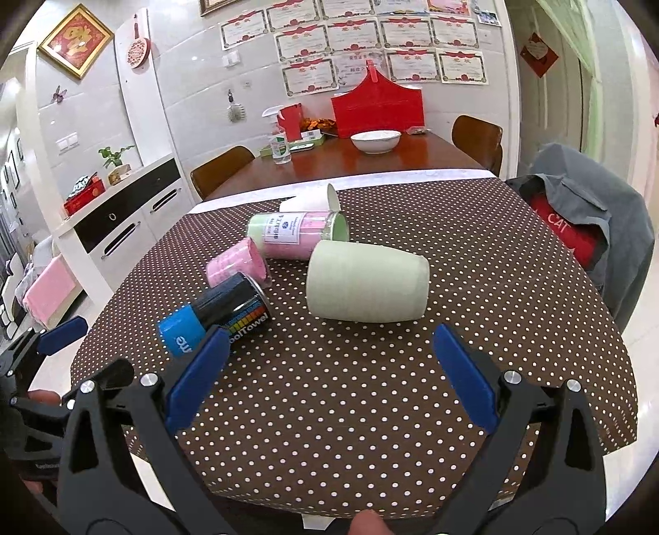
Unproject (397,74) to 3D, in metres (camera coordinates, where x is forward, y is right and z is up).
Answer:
(1.033, 0.337, 0.919)

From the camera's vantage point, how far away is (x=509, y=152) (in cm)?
116.3

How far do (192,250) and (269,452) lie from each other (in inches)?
16.16

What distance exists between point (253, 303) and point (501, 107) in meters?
1.57

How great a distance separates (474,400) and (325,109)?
1392mm

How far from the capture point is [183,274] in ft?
1.27

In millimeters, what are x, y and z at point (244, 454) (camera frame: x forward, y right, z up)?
(154, -72, -167)

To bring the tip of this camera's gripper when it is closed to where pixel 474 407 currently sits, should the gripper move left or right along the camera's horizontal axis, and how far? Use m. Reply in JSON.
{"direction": "right", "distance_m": 0.049}

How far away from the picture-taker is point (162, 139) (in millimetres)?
1311

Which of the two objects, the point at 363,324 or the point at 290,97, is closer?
the point at 363,324

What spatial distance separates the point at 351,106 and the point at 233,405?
1.16m

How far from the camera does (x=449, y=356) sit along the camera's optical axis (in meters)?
0.09

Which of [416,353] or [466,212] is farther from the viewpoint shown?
[466,212]

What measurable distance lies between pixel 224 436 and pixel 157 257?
43.3cm

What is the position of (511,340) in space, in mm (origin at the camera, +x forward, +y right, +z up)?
(193, 177, -85)

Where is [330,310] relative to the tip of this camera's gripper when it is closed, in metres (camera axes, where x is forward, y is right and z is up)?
(0.102, -0.002, -0.016)

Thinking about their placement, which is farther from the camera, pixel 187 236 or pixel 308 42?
pixel 308 42

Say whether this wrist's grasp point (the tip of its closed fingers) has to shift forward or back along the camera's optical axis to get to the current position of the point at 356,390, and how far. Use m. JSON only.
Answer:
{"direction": "forward", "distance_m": 0.066}

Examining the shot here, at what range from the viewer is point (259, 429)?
17.4 centimetres

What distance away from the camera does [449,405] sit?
0.537ft

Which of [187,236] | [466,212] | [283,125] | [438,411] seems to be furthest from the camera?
[283,125]

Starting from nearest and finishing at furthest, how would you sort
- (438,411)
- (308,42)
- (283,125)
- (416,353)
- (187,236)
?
(438,411)
(416,353)
(187,236)
(283,125)
(308,42)

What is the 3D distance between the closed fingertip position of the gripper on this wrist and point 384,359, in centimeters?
11.5

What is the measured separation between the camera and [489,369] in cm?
7.0

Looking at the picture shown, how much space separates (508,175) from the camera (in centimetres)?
124.9

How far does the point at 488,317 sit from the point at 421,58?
4.371ft

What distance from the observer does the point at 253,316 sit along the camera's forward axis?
23.5cm
